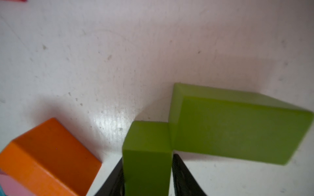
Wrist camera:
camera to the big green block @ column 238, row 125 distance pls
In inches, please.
2.1
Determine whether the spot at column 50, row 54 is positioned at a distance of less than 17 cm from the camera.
yep
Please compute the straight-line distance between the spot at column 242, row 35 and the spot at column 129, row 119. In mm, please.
94
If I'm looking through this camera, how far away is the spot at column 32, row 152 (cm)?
7.2
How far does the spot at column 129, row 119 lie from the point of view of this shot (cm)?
9.0
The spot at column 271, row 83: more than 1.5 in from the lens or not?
yep
